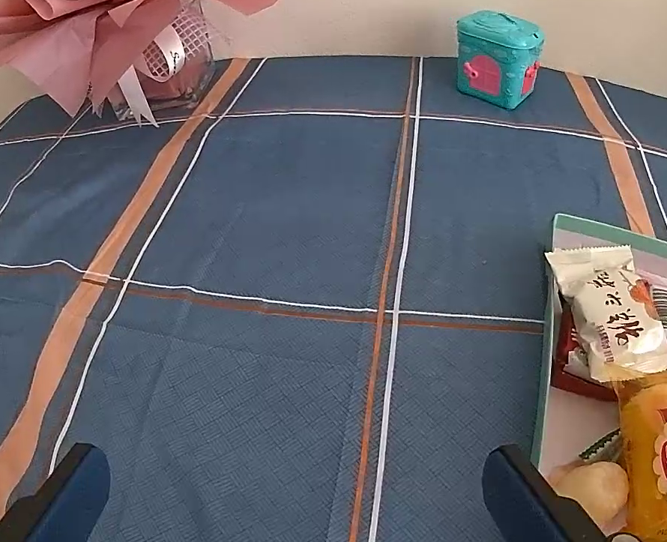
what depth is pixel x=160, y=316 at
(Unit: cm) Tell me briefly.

I'd estimate 29.7 centimeters.

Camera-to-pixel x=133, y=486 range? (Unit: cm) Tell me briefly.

Maybe 21.8 centimeters.

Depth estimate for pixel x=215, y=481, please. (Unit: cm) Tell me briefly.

The depth is 22.1 centimeters.

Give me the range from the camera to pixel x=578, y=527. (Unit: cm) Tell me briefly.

I'd estimate 6.7 centimeters.

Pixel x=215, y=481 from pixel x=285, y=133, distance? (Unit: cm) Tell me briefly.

It comes to 32.4 centimeters.

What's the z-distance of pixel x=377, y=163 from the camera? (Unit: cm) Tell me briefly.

Pixel x=377, y=163 sits about 38.6 centimeters away.

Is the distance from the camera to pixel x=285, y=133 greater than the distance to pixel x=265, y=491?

Yes.

